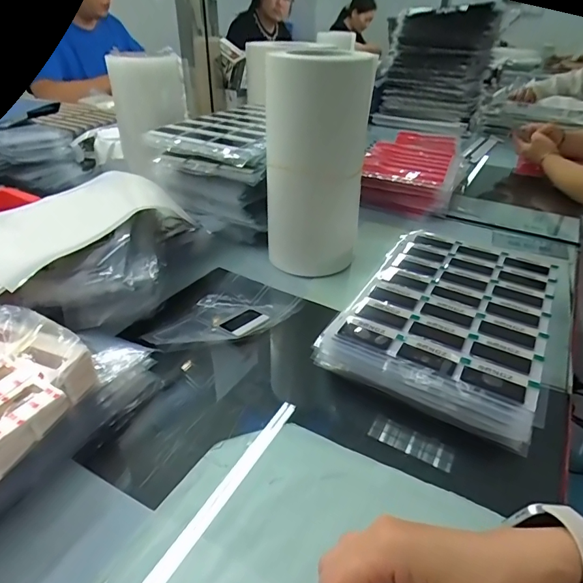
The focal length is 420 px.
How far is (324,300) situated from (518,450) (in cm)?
27.6

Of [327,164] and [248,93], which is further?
[248,93]

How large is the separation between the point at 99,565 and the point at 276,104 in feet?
1.593

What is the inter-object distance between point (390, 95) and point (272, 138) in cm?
115.7

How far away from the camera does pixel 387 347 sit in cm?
41.5

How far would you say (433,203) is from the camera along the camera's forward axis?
2.520 feet

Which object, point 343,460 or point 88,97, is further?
point 88,97

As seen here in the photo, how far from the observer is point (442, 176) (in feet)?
2.577

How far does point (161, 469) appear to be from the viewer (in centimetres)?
35.5

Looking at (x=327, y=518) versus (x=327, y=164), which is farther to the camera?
(x=327, y=164)

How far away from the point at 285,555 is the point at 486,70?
1985 millimetres

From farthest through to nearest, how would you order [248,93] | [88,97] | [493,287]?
1. [88,97]
2. [248,93]
3. [493,287]

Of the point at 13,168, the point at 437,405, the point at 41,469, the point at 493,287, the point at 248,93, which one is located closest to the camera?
the point at 41,469

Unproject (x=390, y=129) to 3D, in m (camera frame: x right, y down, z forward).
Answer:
(0.359, -0.586, 1.507)

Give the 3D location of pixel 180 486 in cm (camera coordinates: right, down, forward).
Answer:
(-8.9, 15.8, 33.7)

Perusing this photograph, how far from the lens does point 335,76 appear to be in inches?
17.68

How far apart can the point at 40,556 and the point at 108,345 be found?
0.177m

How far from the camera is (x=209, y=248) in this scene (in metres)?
0.642

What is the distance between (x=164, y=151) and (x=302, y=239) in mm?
254

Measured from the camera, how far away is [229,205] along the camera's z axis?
640 mm

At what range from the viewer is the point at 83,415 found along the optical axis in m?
0.365

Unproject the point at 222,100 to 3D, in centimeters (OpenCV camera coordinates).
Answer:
(-16.3, -45.3, 99.0)

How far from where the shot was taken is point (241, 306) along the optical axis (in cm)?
53.5
